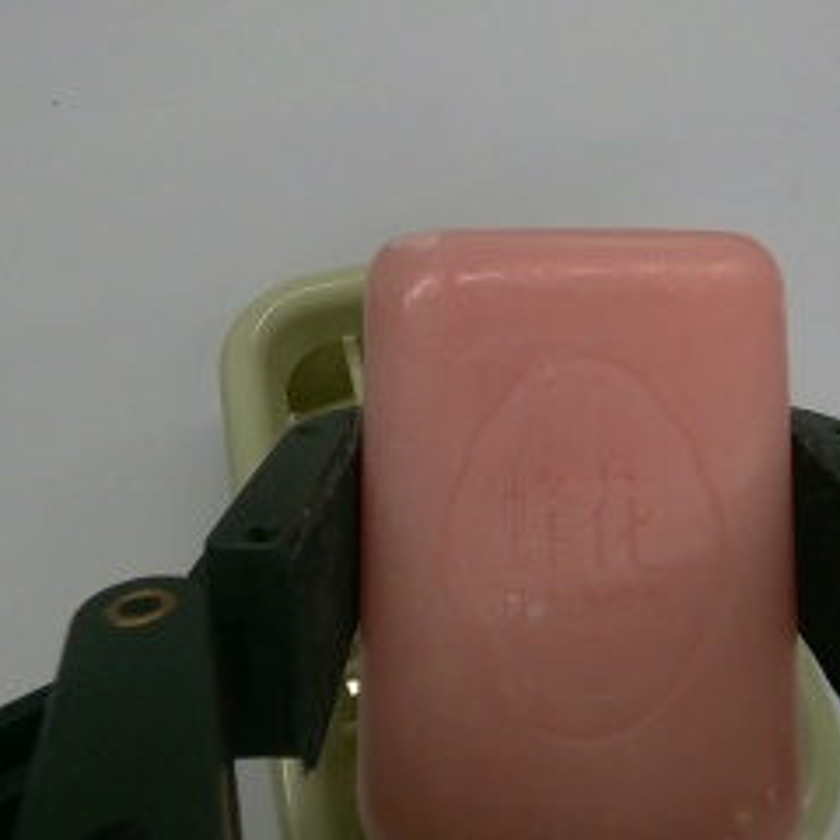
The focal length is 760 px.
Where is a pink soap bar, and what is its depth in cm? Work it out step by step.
Pixel: (575, 712)
Endpoints: (365, 535), (789, 535)
Size in the image = 789 - 365 = 424 px
Real size ≈ 4.7 cm
Distance from the camera = focal length × real size / size in the image = 760 × 4.7 / 424 = 8.4 cm
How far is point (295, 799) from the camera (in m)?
0.106
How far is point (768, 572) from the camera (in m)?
0.082
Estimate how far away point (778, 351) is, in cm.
8.8
